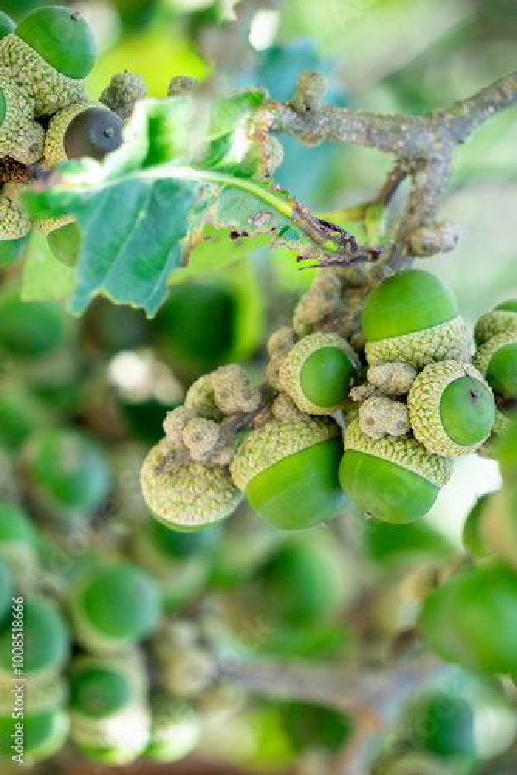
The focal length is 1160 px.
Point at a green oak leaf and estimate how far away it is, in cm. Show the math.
Location: (177, 199)
Endpoints: (34, 217), (375, 251)
Apparent size = sqrt((375 - 34)**2 + (251 - 217)**2) = 343 px
True size ~ 5.4 cm
Depth = focal length * true size / apparent size = 1160 * 5.4 / 343 = 18.3 cm
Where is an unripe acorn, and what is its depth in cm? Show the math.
Location: (291, 473)
Endpoints: (276, 423), (308, 526)
Apparent size = sqrt((308 - 276)**2 + (526 - 423)**2) = 108 px
True size ~ 1.9 cm
Depth = focal length * true size / apparent size = 1160 * 1.9 / 108 = 20.4 cm
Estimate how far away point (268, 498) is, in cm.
20.1
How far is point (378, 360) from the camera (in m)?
0.199
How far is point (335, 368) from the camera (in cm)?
20.0
